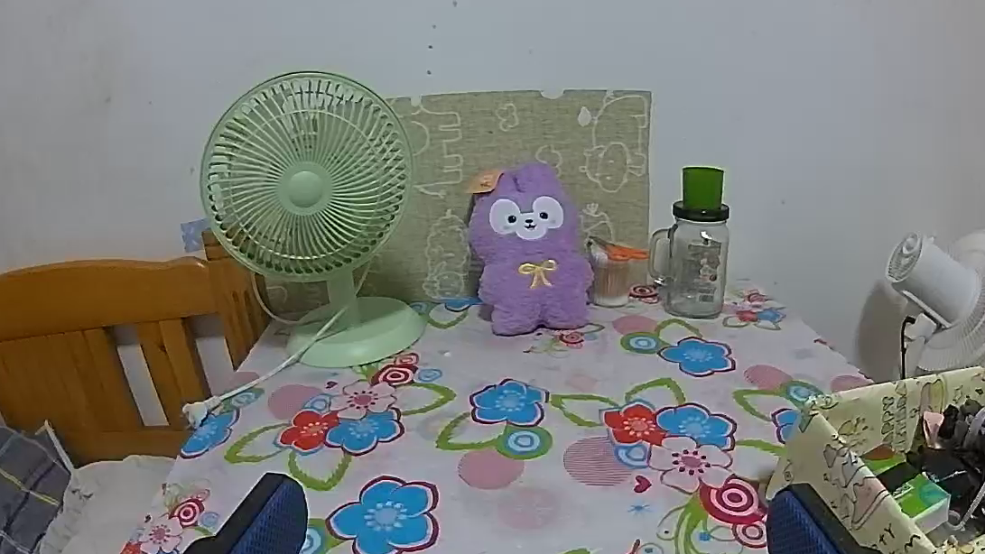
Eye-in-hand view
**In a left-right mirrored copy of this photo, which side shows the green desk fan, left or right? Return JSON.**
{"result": "right"}

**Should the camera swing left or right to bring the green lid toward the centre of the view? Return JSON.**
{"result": "right"}

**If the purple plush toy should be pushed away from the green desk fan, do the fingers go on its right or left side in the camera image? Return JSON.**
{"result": "left"}

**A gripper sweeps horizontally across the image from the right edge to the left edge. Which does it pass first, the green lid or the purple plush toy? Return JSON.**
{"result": "the green lid"}

